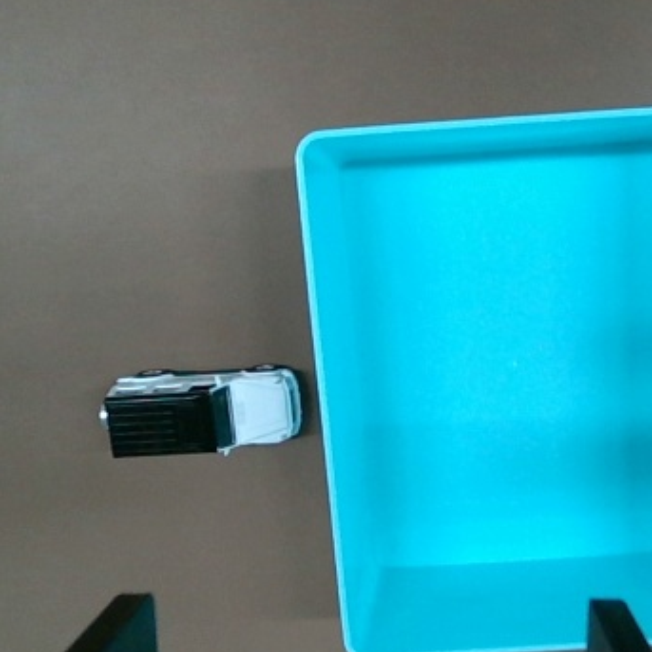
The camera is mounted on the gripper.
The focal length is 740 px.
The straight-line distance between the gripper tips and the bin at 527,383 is 31 cm.
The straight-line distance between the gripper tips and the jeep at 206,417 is 27 cm.
